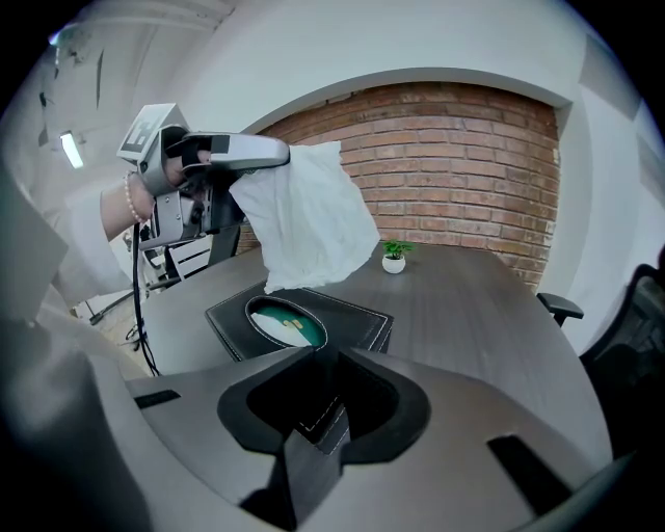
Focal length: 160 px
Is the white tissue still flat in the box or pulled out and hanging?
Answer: The tissue is pulled out and hanging in the air.
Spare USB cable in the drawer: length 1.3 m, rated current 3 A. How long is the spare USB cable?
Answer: The spare USB cable is 1.3 m long.
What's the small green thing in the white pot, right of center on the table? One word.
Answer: Plant
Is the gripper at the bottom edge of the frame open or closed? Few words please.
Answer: It's open
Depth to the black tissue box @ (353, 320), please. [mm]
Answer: 154
